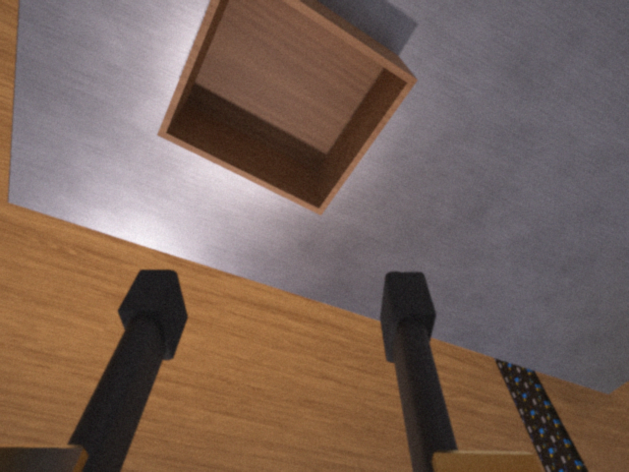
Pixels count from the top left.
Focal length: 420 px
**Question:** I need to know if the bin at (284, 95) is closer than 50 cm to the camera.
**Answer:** yes

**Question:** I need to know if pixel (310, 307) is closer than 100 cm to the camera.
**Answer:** no

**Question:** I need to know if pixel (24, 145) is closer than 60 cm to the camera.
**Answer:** yes

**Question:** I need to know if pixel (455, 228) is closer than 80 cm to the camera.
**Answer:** yes

